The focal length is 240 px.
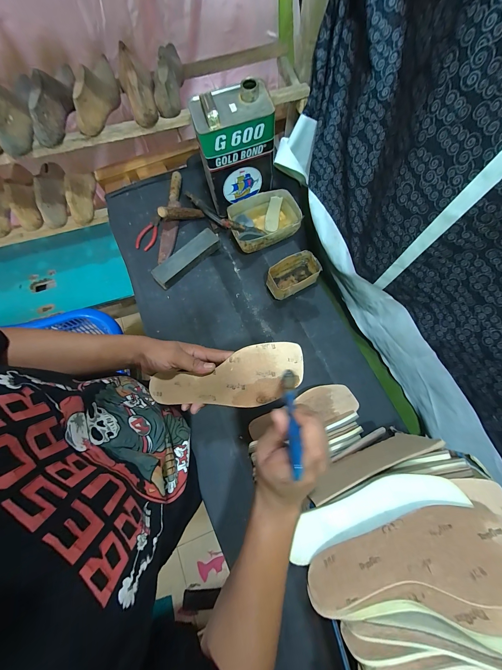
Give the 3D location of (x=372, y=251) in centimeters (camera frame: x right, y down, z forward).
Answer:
(31.1, -21.4, 62.5)

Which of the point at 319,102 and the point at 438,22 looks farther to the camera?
the point at 319,102

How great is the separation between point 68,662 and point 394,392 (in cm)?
92.7

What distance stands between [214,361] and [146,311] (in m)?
0.359

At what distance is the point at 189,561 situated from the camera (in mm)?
1216

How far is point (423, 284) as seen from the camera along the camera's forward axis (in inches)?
22.92

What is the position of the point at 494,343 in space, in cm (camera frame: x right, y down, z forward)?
(48.7, 1.7, 49.0)

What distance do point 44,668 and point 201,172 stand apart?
91.9cm

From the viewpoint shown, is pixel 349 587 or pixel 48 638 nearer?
pixel 48 638

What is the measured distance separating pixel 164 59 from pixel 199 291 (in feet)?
1.682

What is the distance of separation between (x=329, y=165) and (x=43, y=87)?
699 mm

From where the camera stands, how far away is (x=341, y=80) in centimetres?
60.9

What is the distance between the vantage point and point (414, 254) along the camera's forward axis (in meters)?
0.540

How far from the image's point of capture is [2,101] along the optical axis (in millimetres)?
491

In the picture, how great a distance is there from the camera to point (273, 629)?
281 mm

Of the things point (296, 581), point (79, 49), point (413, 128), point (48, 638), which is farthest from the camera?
point (79, 49)

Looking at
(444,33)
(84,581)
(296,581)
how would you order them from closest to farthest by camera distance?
(84,581), (444,33), (296,581)

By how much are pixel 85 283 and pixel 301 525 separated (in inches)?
41.48

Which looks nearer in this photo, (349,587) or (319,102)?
(349,587)

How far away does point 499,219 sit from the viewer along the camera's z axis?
1.283ft

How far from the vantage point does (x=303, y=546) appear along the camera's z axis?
1.064ft

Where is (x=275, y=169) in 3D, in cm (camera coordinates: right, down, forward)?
(7.6, -52.1, 76.9)

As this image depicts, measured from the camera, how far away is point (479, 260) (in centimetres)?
45.7
